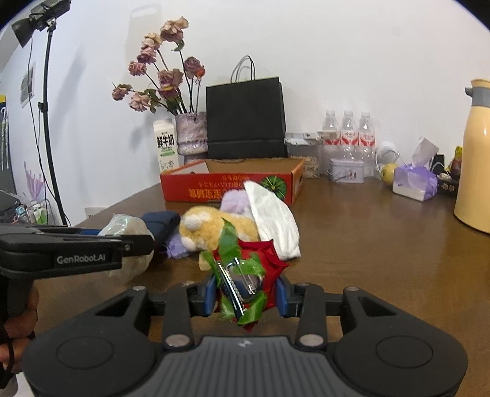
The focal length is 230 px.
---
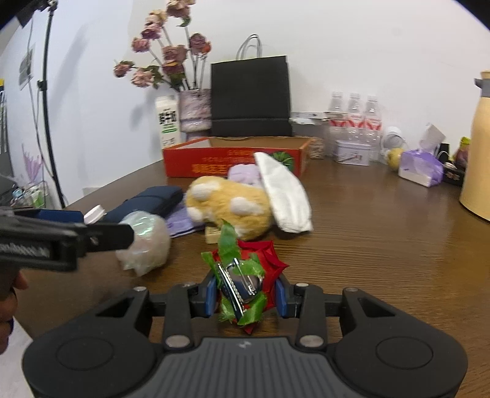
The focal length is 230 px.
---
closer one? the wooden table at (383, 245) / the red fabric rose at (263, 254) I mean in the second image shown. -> The red fabric rose is closest.
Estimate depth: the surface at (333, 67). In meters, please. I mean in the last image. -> 0.588 m or so.
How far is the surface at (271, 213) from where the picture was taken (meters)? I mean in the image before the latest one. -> Looks like 0.287 m.
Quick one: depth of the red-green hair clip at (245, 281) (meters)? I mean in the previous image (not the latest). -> That's 0.116 m.
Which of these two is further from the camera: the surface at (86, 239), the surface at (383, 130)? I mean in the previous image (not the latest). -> The surface at (383, 130), I'd say.
